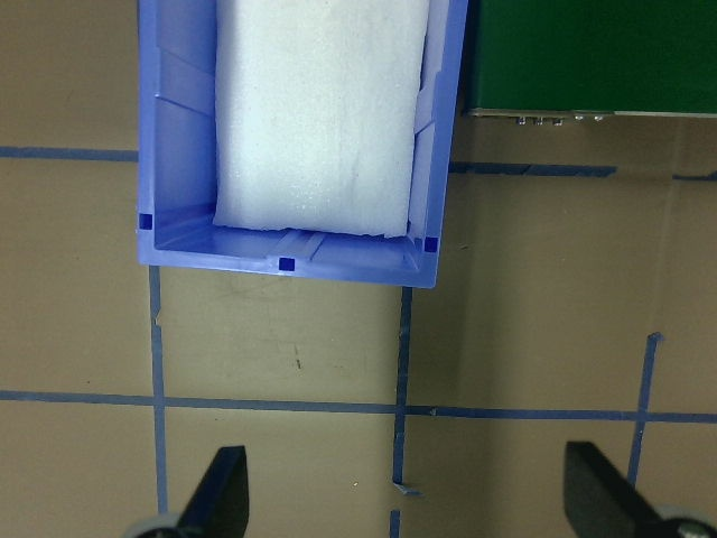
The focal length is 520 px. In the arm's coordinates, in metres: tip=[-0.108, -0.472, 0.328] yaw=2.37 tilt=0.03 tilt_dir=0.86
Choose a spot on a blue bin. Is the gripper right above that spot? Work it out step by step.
Blue bin: at (177, 235)
Spot straight below the gripper: (376, 280)
Gap right in the image ≈ -0.148 m
Gap up in the image ≈ 0.053 m
Image right, in the arm's axes = (cos(yaw), sin(yaw)) = (cos(2.37), sin(2.37)) = (-0.717, 0.697)
Image up, in the arm's axes = (-sin(yaw), cos(yaw)) = (-0.697, -0.717)
Move = gap right × image right + gap up × image up = -0.148 × (-0.717, 0.697) + 0.053 × (-0.697, -0.717) = (0.069, -0.141) m
Goal = tip + move = (-0.108, -0.472) + (0.069, -0.141) = (-0.039, -0.613) m
Distance to move = √(0.069² + (-0.141)²) = 0.157 m
Lined up (within 0.02 m)? 0.157 ≥ 0.02, so no
